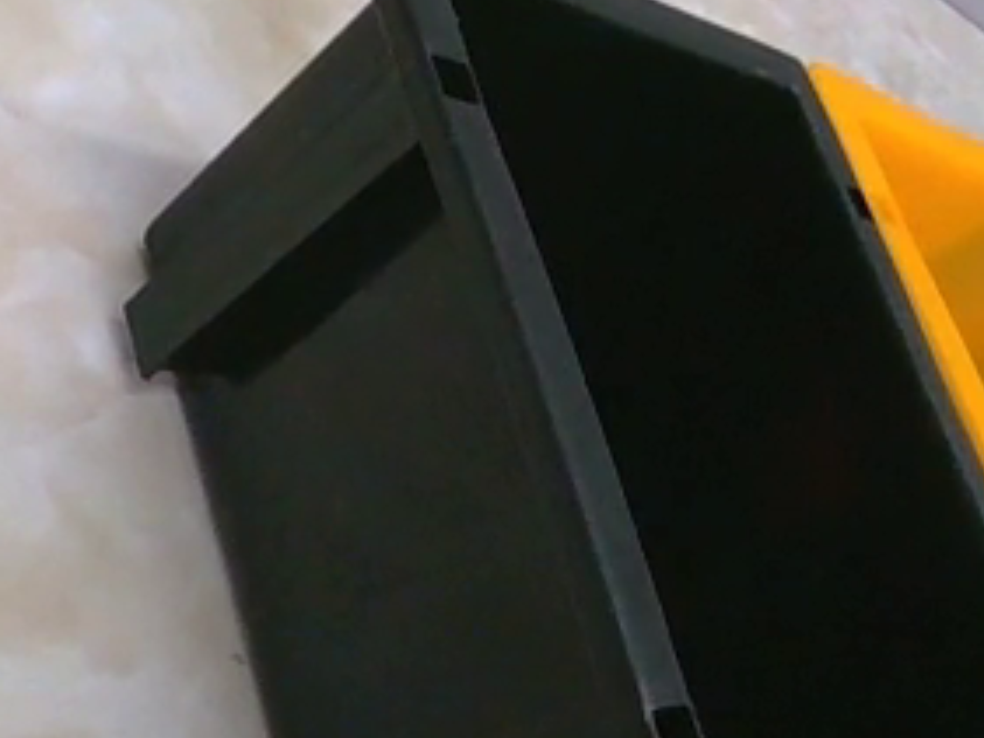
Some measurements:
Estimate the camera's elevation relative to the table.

17.0 cm

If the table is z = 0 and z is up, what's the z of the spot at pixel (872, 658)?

5.0 cm

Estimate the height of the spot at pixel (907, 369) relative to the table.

7.7 cm

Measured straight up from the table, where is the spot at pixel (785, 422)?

5.1 cm

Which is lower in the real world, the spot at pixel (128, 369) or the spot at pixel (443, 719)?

The spot at pixel (128, 369)

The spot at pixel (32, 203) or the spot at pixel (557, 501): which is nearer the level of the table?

The spot at pixel (32, 203)

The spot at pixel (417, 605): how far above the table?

4.4 cm

